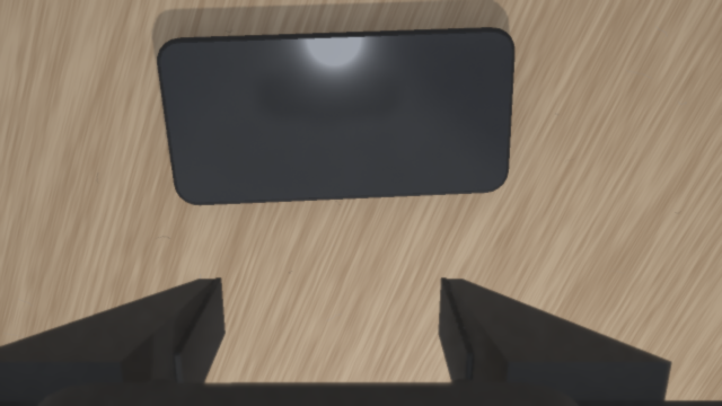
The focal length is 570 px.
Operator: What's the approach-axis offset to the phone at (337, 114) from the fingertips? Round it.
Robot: 13 centimeters
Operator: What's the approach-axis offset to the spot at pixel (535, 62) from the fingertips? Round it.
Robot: 14 centimeters
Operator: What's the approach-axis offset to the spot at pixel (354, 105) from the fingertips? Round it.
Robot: 13 centimeters
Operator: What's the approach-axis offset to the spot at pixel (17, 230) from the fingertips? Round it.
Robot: 14 centimeters
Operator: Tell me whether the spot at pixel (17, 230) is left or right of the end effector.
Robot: left
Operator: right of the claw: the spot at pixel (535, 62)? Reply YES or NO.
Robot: YES
